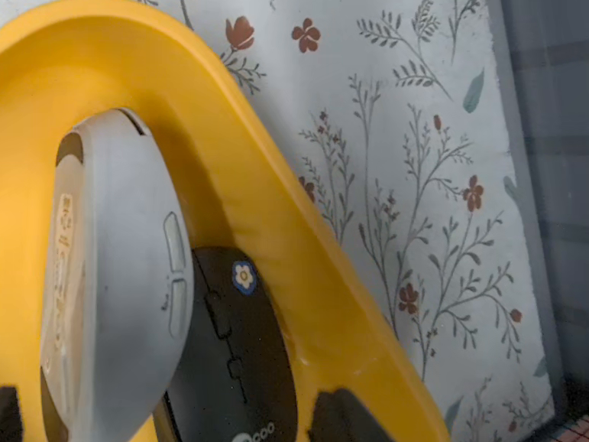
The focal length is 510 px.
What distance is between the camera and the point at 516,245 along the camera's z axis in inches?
14.65

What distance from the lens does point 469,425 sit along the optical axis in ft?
1.163

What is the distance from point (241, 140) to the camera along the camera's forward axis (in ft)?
0.531

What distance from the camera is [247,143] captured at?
16.1 centimetres

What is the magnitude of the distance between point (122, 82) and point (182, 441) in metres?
0.125

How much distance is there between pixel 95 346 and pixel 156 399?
0.090 feet

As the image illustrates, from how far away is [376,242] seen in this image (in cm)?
29.9

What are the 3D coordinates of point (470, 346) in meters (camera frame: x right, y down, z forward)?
(0.098, 0.064, 0.352)

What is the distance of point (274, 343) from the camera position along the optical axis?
0.726 ft

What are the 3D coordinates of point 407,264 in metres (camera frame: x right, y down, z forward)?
(0.058, 0.020, 0.315)

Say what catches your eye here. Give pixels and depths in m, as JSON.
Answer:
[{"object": "pale grey mouse", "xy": [120, 291], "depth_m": 0.140}, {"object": "black Lecoo mouse", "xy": [230, 371], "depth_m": 0.205}]

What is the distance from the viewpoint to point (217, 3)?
8.94 inches

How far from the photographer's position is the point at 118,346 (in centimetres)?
14.2

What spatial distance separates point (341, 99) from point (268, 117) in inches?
1.88

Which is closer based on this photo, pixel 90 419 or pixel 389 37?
pixel 90 419

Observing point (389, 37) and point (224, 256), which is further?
point (389, 37)

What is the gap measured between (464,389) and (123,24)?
291mm
